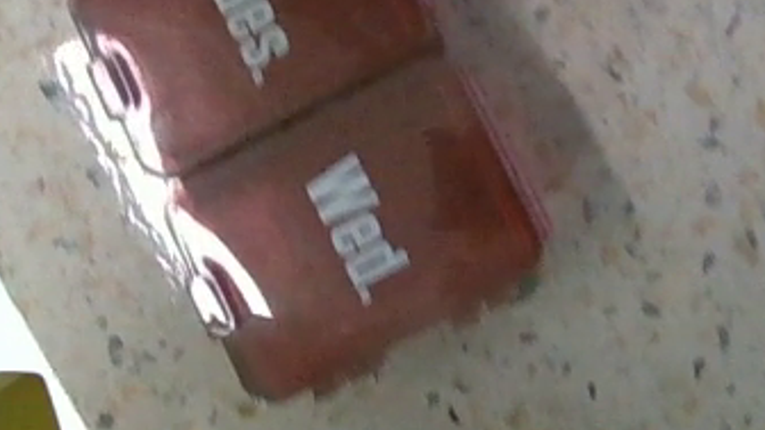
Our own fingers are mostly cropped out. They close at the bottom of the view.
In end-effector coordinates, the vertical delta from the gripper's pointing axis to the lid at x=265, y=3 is 3.3 cm up.
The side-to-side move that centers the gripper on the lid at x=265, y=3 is 2.8 cm left.
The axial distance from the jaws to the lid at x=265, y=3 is 3.4 cm.
